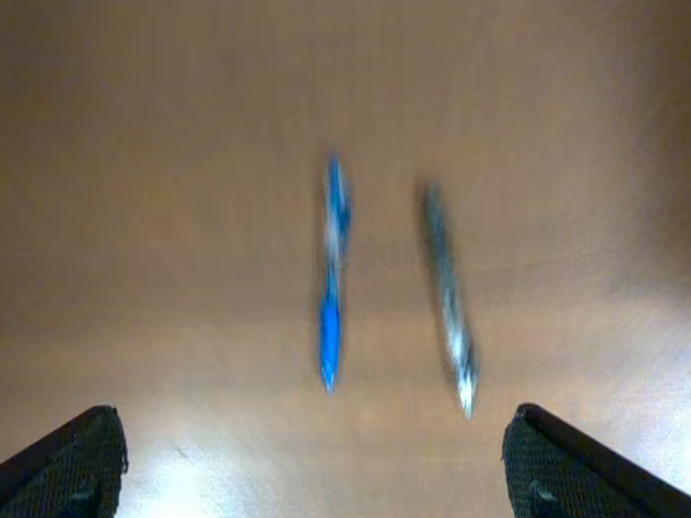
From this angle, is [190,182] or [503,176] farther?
[190,182]

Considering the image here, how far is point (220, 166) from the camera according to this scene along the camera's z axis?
1.075 ft

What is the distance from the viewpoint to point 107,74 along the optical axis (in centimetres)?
33.6

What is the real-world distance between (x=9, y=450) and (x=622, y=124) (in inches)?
19.04

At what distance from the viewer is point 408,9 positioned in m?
0.31

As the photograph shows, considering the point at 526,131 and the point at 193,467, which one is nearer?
the point at 526,131

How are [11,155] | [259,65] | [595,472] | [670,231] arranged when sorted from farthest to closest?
[11,155], [259,65], [670,231], [595,472]

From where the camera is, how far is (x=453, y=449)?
0.32 m

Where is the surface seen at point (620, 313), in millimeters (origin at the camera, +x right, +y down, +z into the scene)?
(165, 33, 298)

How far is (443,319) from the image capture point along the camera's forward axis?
312 millimetres

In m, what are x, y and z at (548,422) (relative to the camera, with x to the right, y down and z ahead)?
(0.034, 0.027, 0.083)

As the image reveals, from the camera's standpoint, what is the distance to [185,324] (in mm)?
337

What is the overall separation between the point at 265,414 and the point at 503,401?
0.16 metres

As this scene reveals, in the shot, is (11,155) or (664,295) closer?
(664,295)

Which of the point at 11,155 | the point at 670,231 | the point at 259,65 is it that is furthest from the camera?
the point at 11,155

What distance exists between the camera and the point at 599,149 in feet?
0.97

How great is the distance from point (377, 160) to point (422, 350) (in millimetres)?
124

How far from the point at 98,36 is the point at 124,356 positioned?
8.96 inches

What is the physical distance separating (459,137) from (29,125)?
306 mm

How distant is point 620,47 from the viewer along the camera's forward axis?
290 millimetres

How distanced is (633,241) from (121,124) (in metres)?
0.34

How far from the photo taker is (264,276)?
1.073ft

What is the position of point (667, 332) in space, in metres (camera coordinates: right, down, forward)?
(0.190, 0.043, 0.295)
